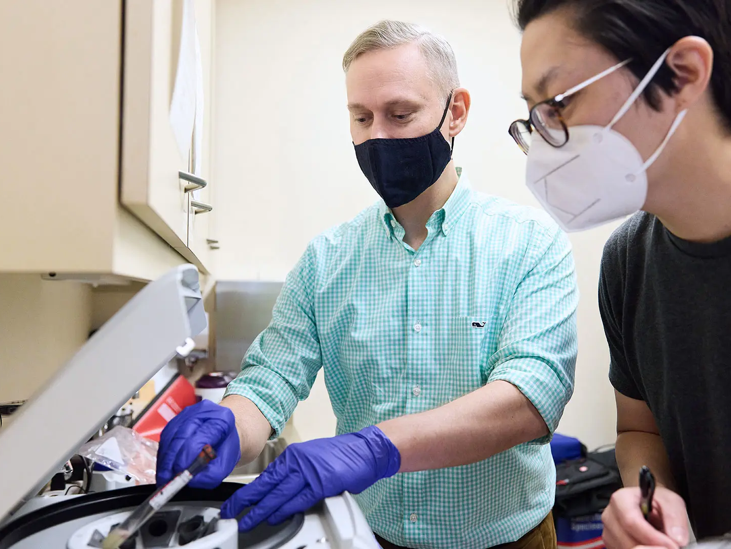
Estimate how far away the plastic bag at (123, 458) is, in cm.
112.4
